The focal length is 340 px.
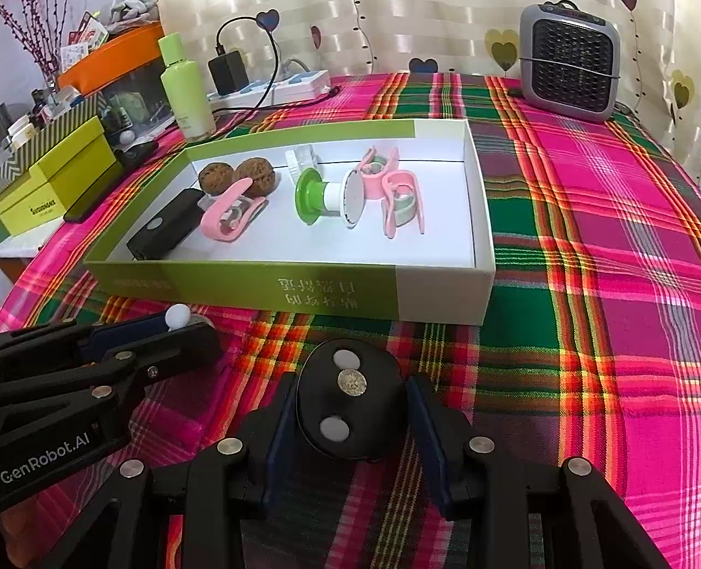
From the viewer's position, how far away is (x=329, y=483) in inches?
4.16

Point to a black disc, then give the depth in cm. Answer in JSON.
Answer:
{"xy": [349, 401], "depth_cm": 10.6}

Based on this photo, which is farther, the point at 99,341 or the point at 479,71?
the point at 479,71

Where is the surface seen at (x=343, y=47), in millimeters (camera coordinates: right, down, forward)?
(-11, -389, 451)

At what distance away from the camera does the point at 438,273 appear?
4.66 inches

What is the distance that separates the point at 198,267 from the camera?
14.4 centimetres

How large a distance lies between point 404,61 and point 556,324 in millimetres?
482

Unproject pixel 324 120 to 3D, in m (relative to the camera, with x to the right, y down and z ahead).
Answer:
(-0.028, -0.174, 0.327)

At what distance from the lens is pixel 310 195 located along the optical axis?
0.606ft

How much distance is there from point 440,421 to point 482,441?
0.014 metres

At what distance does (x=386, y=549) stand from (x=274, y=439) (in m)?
0.058

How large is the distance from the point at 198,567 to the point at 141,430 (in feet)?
0.385

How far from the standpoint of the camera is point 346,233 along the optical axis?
0.630 feet

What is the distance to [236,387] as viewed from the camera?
13.7cm

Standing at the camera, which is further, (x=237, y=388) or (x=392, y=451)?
(x=237, y=388)

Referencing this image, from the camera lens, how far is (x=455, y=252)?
16.7 cm

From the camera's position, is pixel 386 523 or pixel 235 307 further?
pixel 235 307

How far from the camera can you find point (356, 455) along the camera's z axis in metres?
0.100
